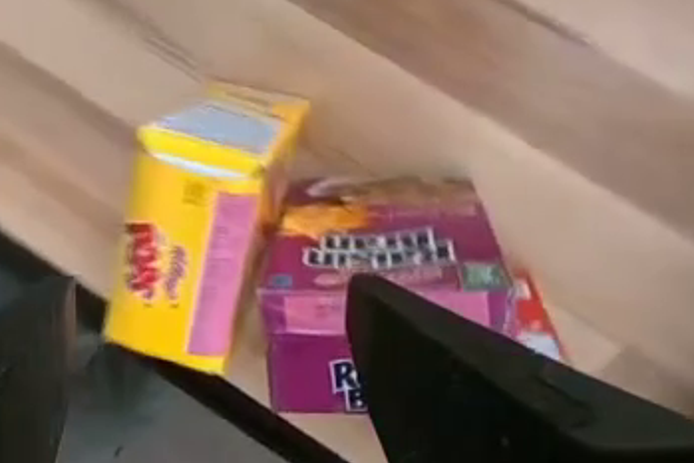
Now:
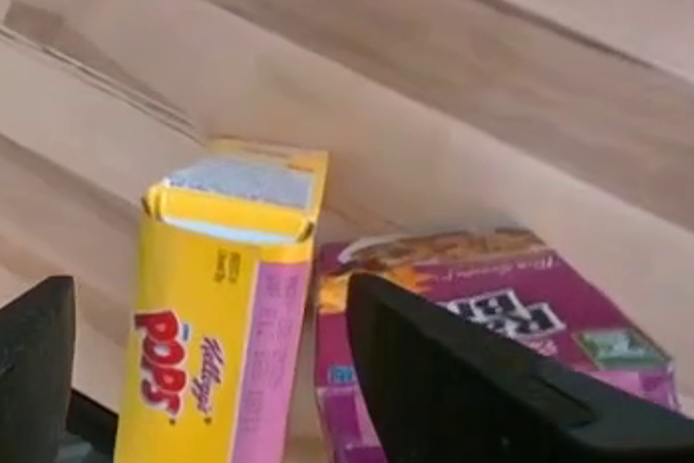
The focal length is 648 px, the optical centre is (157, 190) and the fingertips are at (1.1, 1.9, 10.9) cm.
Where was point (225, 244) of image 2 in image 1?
[194, 176]
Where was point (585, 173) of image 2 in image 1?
[528, 137]
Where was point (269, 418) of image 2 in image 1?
[220, 307]
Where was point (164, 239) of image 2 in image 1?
[149, 168]
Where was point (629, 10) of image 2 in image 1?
out of view
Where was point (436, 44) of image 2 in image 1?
[414, 14]
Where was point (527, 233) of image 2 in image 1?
[468, 184]
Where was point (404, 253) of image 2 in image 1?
[362, 193]
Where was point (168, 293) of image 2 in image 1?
[149, 209]
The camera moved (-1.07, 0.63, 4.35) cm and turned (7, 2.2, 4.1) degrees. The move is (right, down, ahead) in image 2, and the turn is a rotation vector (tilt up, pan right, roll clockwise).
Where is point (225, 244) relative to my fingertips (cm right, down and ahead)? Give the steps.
Same point in image 1: (194, 176)
Lens distortion: small
With the camera's turn undone = (194, 176) rotated by (-7, -2.2, -4.1) degrees = (171, 254)
Disparity in x = 171 - 225 = -54 px
Pixels from centre = 171 - 157 = 14 px
Depth = (focal length * move right - pixels from centre * move ahead) / disparity = (648 * (-1.07) - 14 * 4.35) / (-54) = (-693.36 - 60.9) / (-54) = -754.26 / (-54) = 14.0 cm
Right of the camera = (x - centre x) * depth / focal length = (225 - 157) * 14.0 / 648 = 1.5 cm
Down from the camera = (y - centre y) * depth / focal length = (244 - 190) * 14.0 / 648 = 1.2 cm
From the fingertips = (right, down, depth) - fingertips = (1.5, 1.2, 14.0) - (1.1, 1.9, 10.9) = (0.4, -0.7, 3.1) cm
Would closing now pinch that exact spot? no
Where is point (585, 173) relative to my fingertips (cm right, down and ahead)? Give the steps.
Same point in image 1: (528, 137)
Lens distortion: small
With the camera's turn undone = (528, 137) rotated by (-7, -2.2, -4.1) degrees = (492, 192)
Disparity in x = 492 - 585 = -93 px
Pixels from centre = 492 - 157 = 335 px
Depth = (focal length * move right - pixels from centre * move ahead) / disparity = (648 * (-1.07) - 335 * 4.35) / (-93) = (-693.36 - 1457.25) / (-93) = -2150.61 / (-93) = 23.1 cm
Right of the camera = (x - centre x) * depth / focal length = (585 - 157) * 23.1 / 648 = 15.3 cm
Down from the camera = (y - centre y) * depth / focal length = (173 - 190) * 23.1 / 648 = -0.6 cm
From the fingertips = (right, down, depth) - fingertips = (15.3, -0.6, 23.1) - (1.1, 1.9, 10.9) = (14.2, -2.5, 12.2) cm
Would closing now pinch that exact spot? no
